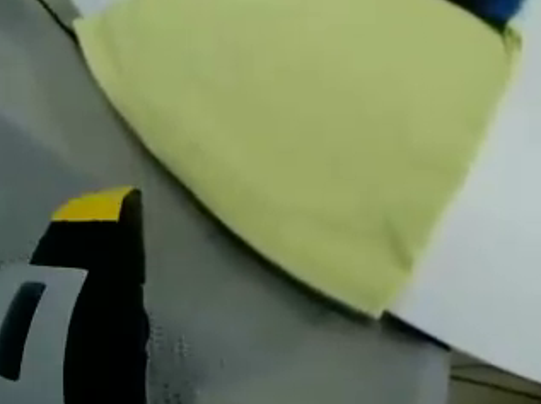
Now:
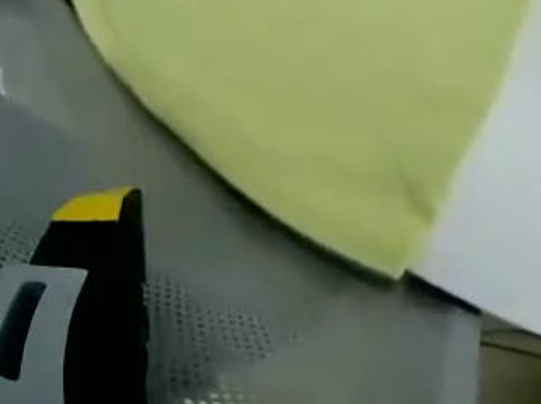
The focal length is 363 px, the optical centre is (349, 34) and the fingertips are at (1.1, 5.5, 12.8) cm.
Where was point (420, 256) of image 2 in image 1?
[399, 298]
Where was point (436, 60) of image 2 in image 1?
[421, 124]
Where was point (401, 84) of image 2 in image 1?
[388, 144]
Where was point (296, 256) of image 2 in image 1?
[283, 293]
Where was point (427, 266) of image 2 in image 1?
[404, 307]
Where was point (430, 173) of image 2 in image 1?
[411, 225]
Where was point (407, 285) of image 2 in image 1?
[384, 323]
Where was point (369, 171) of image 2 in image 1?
[355, 222]
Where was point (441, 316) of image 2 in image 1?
[415, 351]
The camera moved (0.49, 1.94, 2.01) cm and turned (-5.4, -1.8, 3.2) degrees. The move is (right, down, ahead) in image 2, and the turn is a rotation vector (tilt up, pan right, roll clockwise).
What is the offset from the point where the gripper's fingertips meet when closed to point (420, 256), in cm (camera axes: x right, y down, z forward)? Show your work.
In image 1: (399, 298)
Lens distortion: too large to triangulate
Depth ≈ 15.6 cm
Right of the camera ≈ 3.6 cm
Down from the camera ≈ 11.2 cm
Offset = (right, down, depth) − fingertips = (3.6, 11.2, 15.6) − (1.1, 5.5, 12.8) = (2.5, 5.7, 2.8) cm
Is that point where the fingertips would close? no
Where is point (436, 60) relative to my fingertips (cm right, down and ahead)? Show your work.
In image 1: (421, 124)
Lens distortion: too large to triangulate
Depth ≈ 22.0 cm
Right of the camera = (x − centre x) × depth ÷ focal length = (436 − 349) × 22.0 ÷ 363 = 5.3 cm
Down from the camera = (y − centre y) × depth ÷ focal length = (60 − 34) × 22.0 ÷ 363 = 1.6 cm
Offset = (right, down, depth) − fingertips = (5.3, 1.6, 22.0) − (1.1, 5.5, 12.8) = (4.2, -3.9, 9.2) cm
Is that point where the fingertips would close? no
